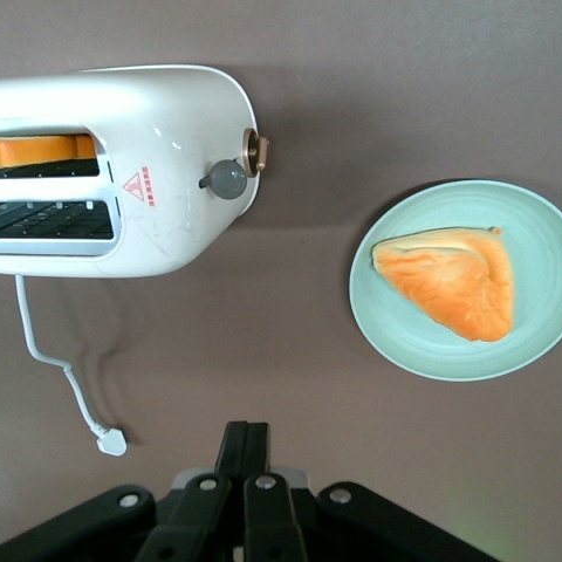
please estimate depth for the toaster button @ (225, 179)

around 0.27 m

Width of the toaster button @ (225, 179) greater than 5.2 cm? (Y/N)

N

